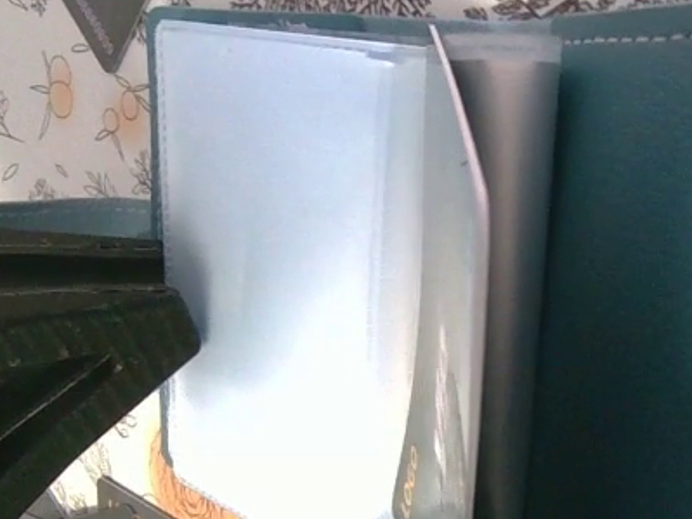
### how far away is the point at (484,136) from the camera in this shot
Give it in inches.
3.8

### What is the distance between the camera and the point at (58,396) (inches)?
5.8

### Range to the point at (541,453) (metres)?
0.104

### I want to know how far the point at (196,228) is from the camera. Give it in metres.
0.148

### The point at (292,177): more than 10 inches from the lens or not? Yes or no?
no

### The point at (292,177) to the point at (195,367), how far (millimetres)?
50

